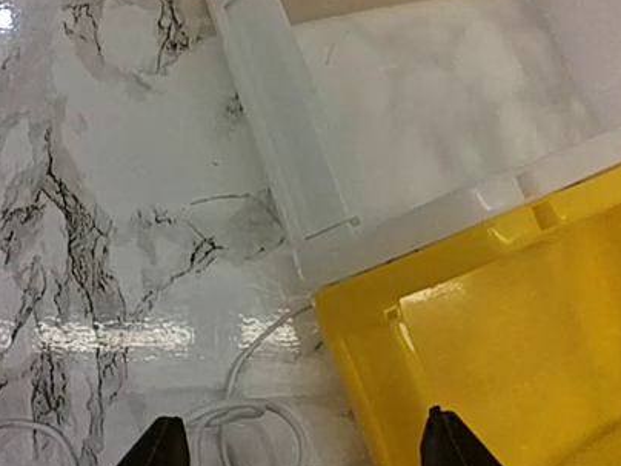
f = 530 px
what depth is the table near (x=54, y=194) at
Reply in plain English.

Around 0.187 m.

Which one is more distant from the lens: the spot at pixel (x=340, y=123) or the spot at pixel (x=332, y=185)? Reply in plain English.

The more distant is the spot at pixel (x=340, y=123).

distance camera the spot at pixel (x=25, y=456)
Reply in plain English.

Maybe 0.167 m.

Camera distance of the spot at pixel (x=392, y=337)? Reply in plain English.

Close to 0.153 m.

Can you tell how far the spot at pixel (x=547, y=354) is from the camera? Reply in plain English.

Around 0.206 m.

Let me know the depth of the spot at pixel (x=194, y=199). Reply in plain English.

0.197 m or so.

